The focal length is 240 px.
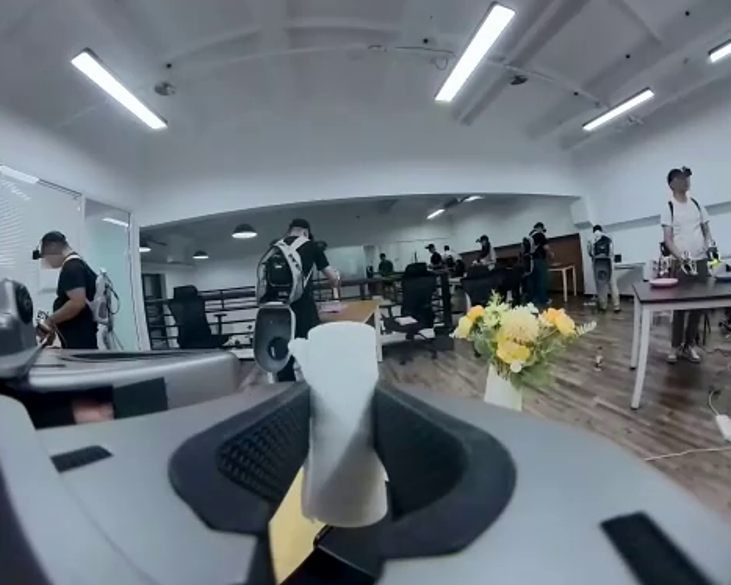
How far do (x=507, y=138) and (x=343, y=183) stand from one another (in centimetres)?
314.6

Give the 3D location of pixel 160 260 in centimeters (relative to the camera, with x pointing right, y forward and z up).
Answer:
(-471.0, 431.7, 65.7)

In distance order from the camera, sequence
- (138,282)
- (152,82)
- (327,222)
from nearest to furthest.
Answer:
(152,82) < (138,282) < (327,222)

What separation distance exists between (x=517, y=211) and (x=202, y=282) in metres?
7.540

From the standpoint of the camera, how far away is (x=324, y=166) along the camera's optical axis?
2.968m

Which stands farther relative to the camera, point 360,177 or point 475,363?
point 360,177

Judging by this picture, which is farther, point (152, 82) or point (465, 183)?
point (465, 183)

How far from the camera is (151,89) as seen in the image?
162.4cm

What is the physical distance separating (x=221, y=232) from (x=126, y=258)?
7.898ft

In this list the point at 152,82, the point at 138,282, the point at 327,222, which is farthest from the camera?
the point at 327,222

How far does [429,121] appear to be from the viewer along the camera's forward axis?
10.450ft

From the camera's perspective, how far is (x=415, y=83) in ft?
8.237

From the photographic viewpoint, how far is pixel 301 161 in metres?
2.903

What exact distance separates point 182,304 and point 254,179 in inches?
75.45

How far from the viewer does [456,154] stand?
3.309 metres

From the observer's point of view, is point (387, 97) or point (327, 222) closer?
point (387, 97)

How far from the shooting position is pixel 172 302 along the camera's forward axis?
2.406 m

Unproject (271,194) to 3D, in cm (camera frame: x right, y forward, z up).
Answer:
(-124.6, 286.1, 130.4)

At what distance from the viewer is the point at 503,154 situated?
3457 millimetres

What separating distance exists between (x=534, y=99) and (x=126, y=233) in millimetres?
6478

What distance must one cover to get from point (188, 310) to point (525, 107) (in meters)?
5.796

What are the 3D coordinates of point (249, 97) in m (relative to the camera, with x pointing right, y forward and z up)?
(-1.522, 2.373, 2.625)

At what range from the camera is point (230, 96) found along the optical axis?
2.253m
